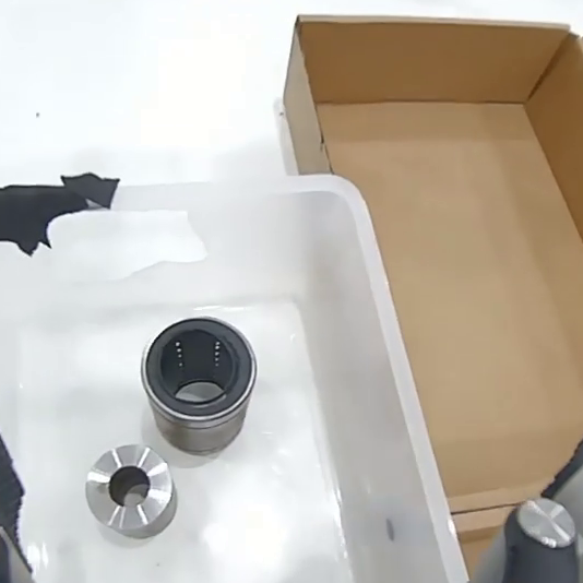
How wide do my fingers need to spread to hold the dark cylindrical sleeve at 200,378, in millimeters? 47 millimeters
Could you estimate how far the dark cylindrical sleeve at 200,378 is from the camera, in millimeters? 264 millimeters
